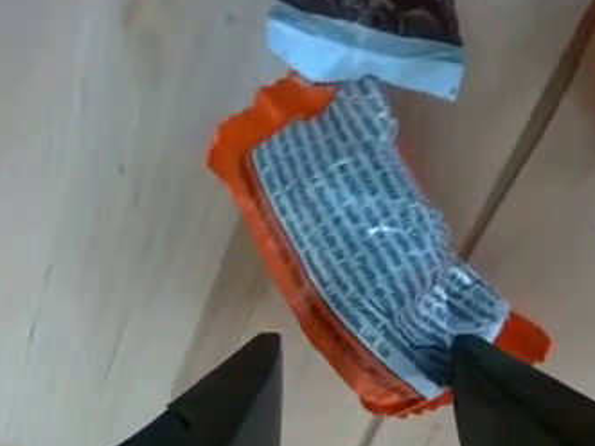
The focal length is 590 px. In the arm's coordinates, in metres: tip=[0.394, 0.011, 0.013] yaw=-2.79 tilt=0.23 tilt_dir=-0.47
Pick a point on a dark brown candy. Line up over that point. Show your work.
Dark brown candy: at (372, 0)
Where the gripper would land: (381, 366)
Offset right in the picture ≈ -0.001 m
Offset up in the picture ≈ 0.061 m
Picture right, in the arm's axes = (cos(yaw), sin(yaw)) = (cos(-2.79), sin(-2.79)) = (-0.939, -0.344)
Picture up, in the arm's axes = (-sin(yaw), cos(yaw)) = (0.344, -0.939)
Move = offset right × picture right + offset up × picture up = -0.001 × (-0.939, -0.344) + 0.061 × (0.344, -0.939) = (0.022, -0.057) m
Target = tip + move = (0.394, 0.011) + (0.022, -0.057) = (0.416, -0.046) m
Distance to move = √(0.022² + (-0.057)²) = 0.061 m
Already lined up (within 0.02 m)? 0.061 ≥ 0.02, so no
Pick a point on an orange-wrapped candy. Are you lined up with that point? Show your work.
Orange-wrapped candy: at (356, 243)
Where the gripper would land: (381, 366)
Offset right in the picture ≈ -0.003 m
Offset up in the picture ≈ 0.024 m
Picture right, in the arm's axes = (cos(yaw), sin(yaw)) = (cos(-2.79), sin(-2.79)) = (-0.939, -0.344)
Picture up, in the arm's axes = (-sin(yaw), cos(yaw)) = (0.344, -0.939)
Move = offset right × picture right + offset up × picture up = -0.003 × (-0.939, -0.344) + 0.024 × (0.344, -0.939) = (0.011, -0.022) m
Target = tip + move = (0.394, 0.011) + (0.011, -0.022) = (0.405, -0.011) m
Distance to move = √(0.011² + (-0.022)²) = 0.025 m
Lined up (within 0.02 m)? 0.025 ≥ 0.02, so no
